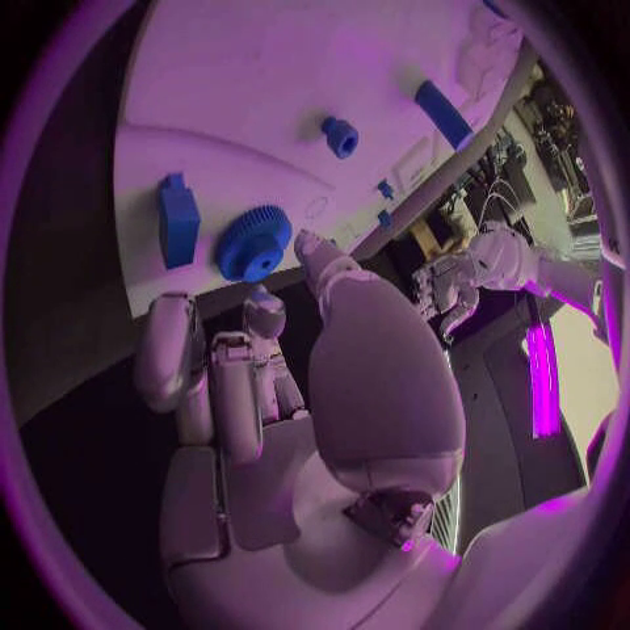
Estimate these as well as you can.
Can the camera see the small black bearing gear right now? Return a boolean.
False

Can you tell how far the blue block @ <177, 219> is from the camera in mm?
49 mm.

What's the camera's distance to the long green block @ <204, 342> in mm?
I can't spot any long green block.

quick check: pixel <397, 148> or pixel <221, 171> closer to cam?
Pixel <221, 171>.

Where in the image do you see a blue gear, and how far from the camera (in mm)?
<253, 242>, 110 mm

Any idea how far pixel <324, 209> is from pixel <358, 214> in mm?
91 mm.

